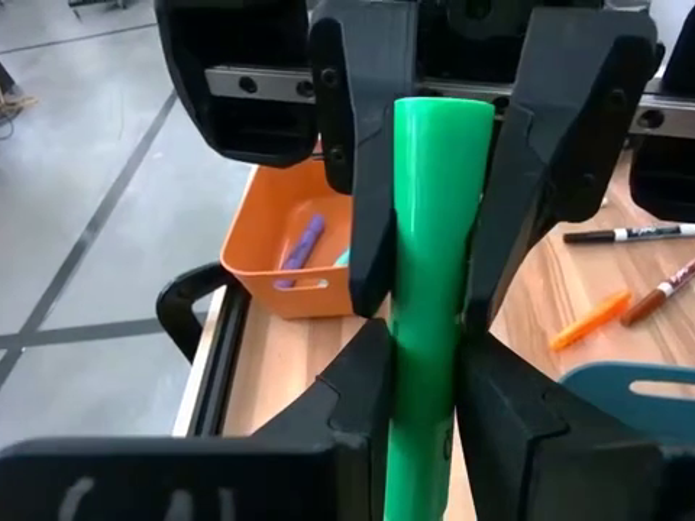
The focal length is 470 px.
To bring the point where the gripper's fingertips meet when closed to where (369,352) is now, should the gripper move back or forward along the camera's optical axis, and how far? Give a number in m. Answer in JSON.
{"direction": "back", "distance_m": 0.022}

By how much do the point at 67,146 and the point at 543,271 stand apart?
11.158 feet

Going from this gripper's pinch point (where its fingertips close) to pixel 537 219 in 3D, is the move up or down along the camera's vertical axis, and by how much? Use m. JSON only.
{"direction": "up", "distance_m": 0.030}

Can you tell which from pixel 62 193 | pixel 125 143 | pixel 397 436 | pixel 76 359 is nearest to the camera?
pixel 397 436

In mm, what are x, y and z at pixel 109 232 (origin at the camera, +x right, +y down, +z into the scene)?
(-1122, -133, 2309)

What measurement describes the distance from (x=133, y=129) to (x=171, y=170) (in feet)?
2.36

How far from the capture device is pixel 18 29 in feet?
16.88

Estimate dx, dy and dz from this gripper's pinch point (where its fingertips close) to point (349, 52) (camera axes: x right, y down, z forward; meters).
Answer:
(-0.018, -0.072, 0.010)

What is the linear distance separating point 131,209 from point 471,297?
259.0 cm

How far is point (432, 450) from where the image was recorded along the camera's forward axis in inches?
3.65

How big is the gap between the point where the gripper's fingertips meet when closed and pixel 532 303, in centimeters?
33.9

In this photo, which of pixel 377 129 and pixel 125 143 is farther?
pixel 125 143

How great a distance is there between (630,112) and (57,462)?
0.13 m

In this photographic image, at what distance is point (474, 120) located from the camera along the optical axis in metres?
0.08

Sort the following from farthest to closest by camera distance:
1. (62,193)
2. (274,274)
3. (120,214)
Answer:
1. (62,193)
2. (120,214)
3. (274,274)

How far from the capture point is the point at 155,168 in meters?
2.67

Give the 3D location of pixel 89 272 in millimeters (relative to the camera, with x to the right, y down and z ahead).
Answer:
(-1110, 54, 2108)

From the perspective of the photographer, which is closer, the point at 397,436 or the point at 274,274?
the point at 397,436

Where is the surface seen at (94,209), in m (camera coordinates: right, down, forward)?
(-1.286, -0.262, 2.499)

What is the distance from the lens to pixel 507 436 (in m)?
0.07

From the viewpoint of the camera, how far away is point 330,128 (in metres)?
0.14

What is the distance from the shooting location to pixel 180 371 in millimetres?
1569

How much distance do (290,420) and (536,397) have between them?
1.41 inches

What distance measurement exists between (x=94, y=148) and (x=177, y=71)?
329.7 centimetres

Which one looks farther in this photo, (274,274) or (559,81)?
(274,274)

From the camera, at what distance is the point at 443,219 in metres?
0.08

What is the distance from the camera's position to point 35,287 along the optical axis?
2119 mm
